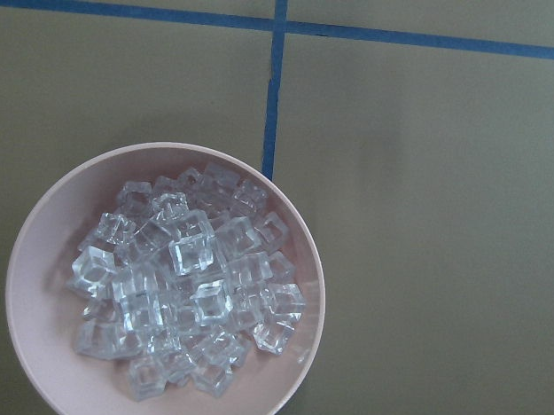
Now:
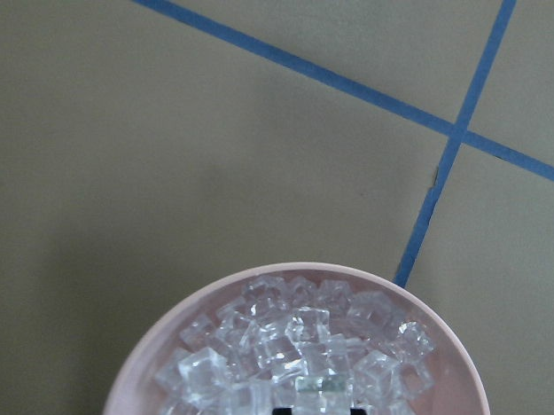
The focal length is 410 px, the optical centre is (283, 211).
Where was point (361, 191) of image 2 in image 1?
[211, 99]
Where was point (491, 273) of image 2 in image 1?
[345, 136]
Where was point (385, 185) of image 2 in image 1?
[230, 89]
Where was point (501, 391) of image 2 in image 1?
[386, 235]
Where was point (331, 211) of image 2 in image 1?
[191, 124]
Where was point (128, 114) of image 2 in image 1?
[4, 95]
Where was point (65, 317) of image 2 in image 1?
[7, 270]
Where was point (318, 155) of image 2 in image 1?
[166, 80]
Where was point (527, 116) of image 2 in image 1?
out of view
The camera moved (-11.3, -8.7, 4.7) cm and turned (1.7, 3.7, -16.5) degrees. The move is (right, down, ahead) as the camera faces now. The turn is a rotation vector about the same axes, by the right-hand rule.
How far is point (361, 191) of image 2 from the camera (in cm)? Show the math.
Same point in image 1: (211, 99)
Lens distortion: small
With the camera's turn undone = (211, 99) rotated by (-1.7, -3.7, 16.5) degrees = (218, 91)
Disparity in x = 218 − 361 = -143 px
Pixels from centre = 218 − 283 = -65 px
Depth = (focal length × move right − pixels from centre × move ahead) ÷ disparity = (410 × (-11.3) − (-65) × 4.7) ÷ (-143) = (-4633 − (-305.5)) ÷ (-143) = -4327.5 ÷ (-143) = 30.3 cm
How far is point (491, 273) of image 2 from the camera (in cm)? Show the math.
Same point in image 1: (345, 136)
Lens distortion: small
With the camera's turn undone = (345, 136) rotated by (-1.7, -3.7, 16.5) degrees = (335, 166)
Disparity in x = 335 − 491 = -156 px
Pixels from centre = 335 − 283 = 52 px
Depth = (focal length × move right − pixels from centre × move ahead) ÷ disparity = (410 × (-11.3) − 52 × 4.7) ÷ (-156) = (-4633 − 244.4) ÷ (-156) = -4877.4 ÷ (-156) = 31.3 cm
